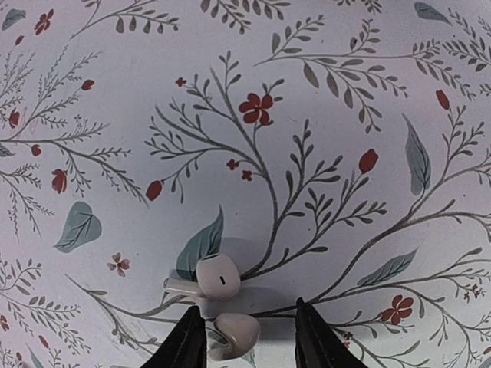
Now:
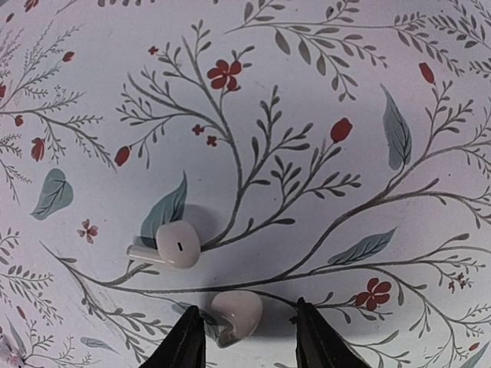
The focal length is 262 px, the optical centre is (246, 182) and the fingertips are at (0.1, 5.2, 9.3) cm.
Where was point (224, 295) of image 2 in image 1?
[260, 321]
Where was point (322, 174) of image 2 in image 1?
[352, 203]
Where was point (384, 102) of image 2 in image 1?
[406, 131]
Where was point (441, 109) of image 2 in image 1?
[456, 134]
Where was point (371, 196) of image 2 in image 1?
[396, 221]
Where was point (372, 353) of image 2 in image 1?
[396, 363]
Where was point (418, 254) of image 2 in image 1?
[437, 271]
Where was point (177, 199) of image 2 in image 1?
[214, 233]
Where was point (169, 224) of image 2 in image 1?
[208, 258]
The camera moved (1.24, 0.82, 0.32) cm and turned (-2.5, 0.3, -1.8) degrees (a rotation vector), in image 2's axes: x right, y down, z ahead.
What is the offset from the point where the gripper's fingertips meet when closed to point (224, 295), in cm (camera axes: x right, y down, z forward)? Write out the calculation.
Match in image 1: (260, 321)
Lens distortion: too large to triangulate
Depth by eye ~ 9.6 cm
Right of the camera ~ -0.9 cm
Down from the camera ~ 4.4 cm
Offset = (right, down, depth) - fingertips = (-0.9, 4.4, 9.6) - (0.1, 5.2, 9.3) = (-1.0, -0.8, 0.3) cm
Between the fingers? maybe
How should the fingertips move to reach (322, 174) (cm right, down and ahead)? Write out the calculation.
Match in image 1: (352, 203)
Lens distortion: too large to triangulate
Depth by eye ~ 9.2 cm
Right of the camera = (x - centre x) * depth / focal length = (322 - 246) * 9.2 / 262 = 2.7 cm
Down from the camera = (y - centre y) * depth / focal length = (174 - 182) * 9.2 / 262 = -0.3 cm
Offset = (right, down, depth) - fingertips = (2.7, -0.3, 9.2) - (0.1, 5.2, 9.3) = (2.6, -5.5, -0.1) cm
Between the fingers? no
